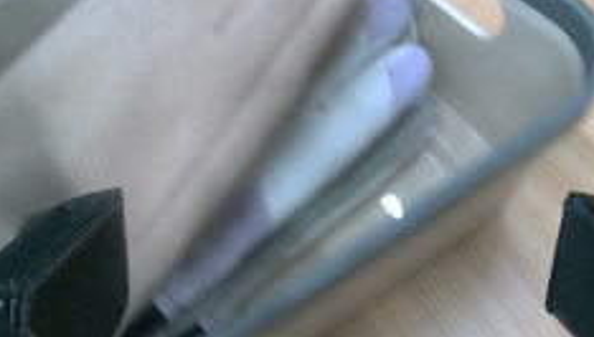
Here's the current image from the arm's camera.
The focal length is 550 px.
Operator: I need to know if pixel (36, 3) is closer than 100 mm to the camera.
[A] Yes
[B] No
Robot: [B]
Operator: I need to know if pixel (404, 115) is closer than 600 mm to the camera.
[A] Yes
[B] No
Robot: [A]
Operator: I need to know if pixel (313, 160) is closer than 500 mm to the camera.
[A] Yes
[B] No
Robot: [A]
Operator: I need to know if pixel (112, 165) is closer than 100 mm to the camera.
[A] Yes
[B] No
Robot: [B]
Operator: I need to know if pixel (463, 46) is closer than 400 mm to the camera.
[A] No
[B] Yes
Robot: [B]
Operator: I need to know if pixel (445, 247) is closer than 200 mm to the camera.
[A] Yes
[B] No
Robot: [B]
